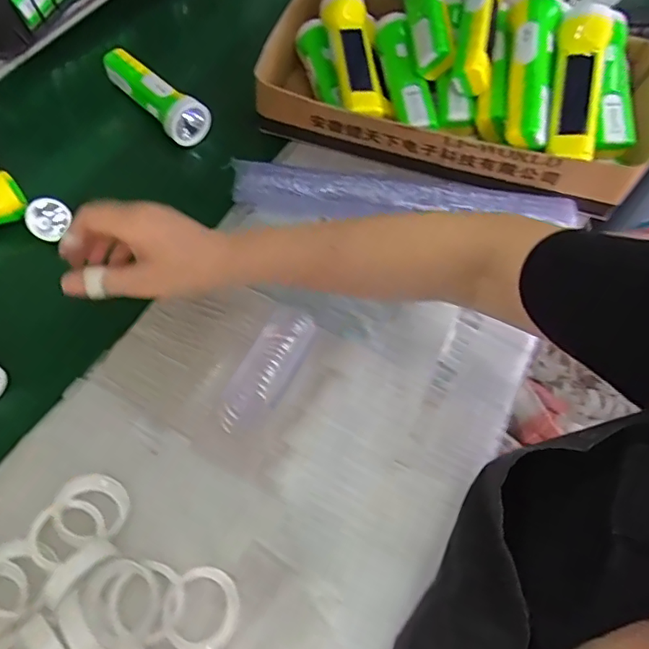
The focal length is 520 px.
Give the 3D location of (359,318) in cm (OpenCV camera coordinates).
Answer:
(3.3, -0.6, 50.5)

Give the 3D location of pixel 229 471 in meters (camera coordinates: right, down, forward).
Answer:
(-0.079, 0.121, 0.433)

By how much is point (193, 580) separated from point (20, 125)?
2.139ft

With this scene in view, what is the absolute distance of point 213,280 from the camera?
399mm

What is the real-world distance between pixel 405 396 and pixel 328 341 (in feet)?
0.278

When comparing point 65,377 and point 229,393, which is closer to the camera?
point 229,393

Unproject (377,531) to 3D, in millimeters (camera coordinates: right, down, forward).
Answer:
(40, 159, 412)

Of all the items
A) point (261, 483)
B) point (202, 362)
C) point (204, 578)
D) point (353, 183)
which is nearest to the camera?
point (204, 578)

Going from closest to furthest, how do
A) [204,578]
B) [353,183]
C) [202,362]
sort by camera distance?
[204,578], [202,362], [353,183]

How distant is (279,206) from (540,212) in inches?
10.12

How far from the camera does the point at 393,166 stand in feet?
1.926

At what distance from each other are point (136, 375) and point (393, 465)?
23.8 cm

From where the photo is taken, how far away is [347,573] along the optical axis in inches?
15.63

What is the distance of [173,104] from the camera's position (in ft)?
1.861

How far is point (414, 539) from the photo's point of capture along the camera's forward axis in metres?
0.407

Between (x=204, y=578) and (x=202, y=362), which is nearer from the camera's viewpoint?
(x=204, y=578)

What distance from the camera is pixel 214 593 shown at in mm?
385

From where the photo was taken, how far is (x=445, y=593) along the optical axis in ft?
1.021

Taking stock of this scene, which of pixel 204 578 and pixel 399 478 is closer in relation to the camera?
pixel 204 578

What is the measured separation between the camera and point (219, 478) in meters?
0.430

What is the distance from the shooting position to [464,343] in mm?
492

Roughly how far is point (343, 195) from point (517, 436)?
0.509m

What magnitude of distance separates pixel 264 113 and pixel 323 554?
1.472 ft
